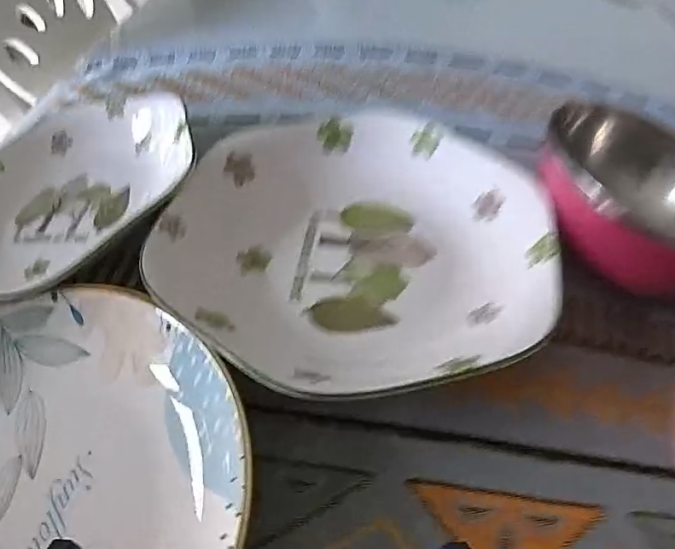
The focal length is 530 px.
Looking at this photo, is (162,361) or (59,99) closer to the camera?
(162,361)

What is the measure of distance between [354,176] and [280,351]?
0.416ft

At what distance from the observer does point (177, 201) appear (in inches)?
9.97

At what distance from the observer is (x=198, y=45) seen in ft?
1.593

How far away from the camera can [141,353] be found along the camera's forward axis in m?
0.214

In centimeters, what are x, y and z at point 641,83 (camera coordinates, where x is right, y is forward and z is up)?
(31.1, 45.1, 21.4)

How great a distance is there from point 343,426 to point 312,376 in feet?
0.103

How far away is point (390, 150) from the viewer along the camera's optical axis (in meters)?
0.300

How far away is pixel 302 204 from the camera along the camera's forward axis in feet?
0.943

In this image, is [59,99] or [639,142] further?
[59,99]

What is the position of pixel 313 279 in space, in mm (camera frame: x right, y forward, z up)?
(-11, 252, -2)

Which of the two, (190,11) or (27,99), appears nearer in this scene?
(27,99)

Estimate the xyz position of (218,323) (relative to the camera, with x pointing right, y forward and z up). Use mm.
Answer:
(-50, 218, -20)

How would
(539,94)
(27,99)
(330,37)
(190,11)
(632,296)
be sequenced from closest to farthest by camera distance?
1. (632,296)
2. (539,94)
3. (330,37)
4. (27,99)
5. (190,11)

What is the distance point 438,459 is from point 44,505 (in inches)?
6.44

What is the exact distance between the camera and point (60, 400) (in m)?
0.209

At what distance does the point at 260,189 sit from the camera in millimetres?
286

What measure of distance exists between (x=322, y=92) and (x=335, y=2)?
0.246m

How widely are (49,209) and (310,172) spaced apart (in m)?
0.168

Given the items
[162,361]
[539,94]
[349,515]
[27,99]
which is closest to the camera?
[349,515]

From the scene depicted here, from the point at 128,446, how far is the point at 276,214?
0.144 m

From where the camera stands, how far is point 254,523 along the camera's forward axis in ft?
0.589

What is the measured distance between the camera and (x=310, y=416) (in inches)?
8.30
